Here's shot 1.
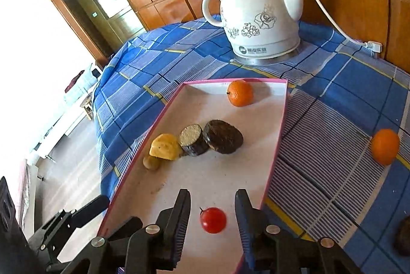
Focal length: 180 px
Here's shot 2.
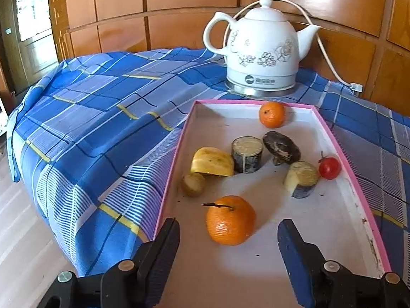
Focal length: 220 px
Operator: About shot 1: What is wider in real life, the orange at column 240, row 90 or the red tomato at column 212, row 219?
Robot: The orange.
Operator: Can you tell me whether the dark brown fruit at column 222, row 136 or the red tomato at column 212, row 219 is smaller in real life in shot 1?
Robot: The red tomato.
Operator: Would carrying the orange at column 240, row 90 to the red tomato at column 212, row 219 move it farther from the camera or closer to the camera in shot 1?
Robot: Closer.
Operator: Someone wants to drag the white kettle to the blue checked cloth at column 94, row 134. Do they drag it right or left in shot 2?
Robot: Left.
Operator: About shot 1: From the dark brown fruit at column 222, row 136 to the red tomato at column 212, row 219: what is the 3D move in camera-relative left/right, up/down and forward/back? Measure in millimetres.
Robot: 11 mm to the left, 77 mm down, 48 mm back.
